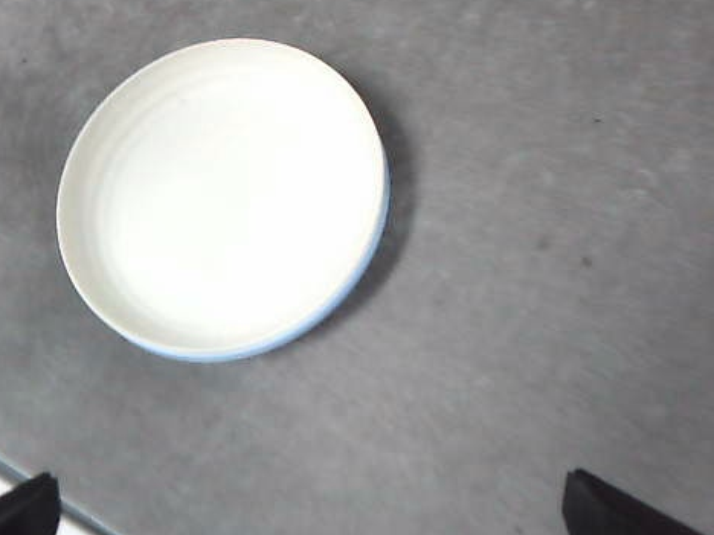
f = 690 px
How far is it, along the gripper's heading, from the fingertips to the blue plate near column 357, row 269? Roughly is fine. 26 centimeters along the approach axis.
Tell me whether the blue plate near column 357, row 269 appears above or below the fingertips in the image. In the image, the blue plate near column 357, row 269 is above the fingertips.
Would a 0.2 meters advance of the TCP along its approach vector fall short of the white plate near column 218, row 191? Yep.
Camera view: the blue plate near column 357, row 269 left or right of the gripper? Right.
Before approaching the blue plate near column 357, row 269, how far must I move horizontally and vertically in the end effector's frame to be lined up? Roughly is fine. To center the blue plate near column 357, row 269 on the tool axis, the gripper moves 3 centimeters to the right and 3 centimeters down.
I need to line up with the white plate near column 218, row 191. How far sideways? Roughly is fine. 6 centimeters to the left to line up with the white plate near column 218, row 191.
